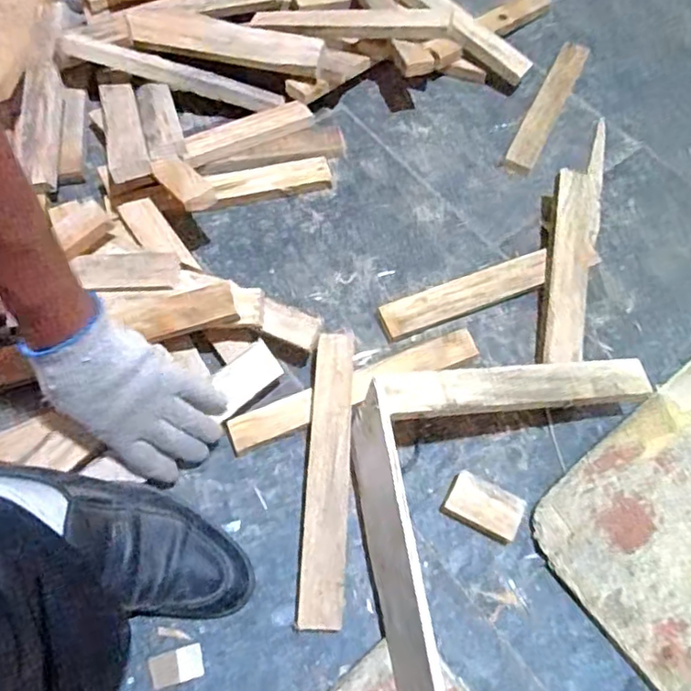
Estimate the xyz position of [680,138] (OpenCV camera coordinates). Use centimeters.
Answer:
(47.9, -29.6, 85.1)

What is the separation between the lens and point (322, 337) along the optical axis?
2.031 feet

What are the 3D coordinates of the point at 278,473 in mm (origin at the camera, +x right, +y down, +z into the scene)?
(-67, 127, 584)

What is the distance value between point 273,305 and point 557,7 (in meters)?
0.756

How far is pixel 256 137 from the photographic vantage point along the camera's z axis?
75.1 centimetres

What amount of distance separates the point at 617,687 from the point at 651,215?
1.839 ft

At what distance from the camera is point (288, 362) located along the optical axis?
2.127 feet

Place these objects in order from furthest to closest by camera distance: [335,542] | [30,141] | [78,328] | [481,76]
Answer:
[481,76], [30,141], [335,542], [78,328]

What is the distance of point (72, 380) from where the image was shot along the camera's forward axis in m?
0.467

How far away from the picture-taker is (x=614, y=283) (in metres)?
0.725

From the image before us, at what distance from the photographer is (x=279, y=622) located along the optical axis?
525 mm

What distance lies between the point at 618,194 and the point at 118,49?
0.679m

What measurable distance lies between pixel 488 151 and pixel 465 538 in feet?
1.694

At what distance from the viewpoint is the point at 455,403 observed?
530 mm

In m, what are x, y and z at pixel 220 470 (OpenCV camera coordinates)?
(-0.125, 0.125, 0.584)

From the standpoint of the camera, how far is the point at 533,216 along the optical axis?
2.483 ft

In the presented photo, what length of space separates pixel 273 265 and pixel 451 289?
0.695ft

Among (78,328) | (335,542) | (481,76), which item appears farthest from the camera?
(481,76)

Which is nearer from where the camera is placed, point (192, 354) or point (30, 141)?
point (192, 354)

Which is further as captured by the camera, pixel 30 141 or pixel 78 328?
pixel 30 141

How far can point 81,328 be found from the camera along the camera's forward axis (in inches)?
17.55

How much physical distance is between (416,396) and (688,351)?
36.6cm

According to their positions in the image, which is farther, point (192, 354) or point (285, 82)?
point (285, 82)
